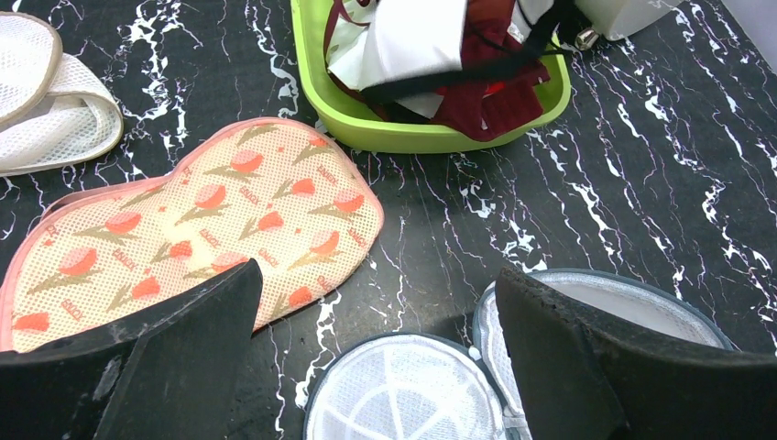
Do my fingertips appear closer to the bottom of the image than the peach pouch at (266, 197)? yes
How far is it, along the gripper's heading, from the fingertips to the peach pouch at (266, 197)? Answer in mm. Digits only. 171
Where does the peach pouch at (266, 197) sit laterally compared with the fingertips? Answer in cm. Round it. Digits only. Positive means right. -11
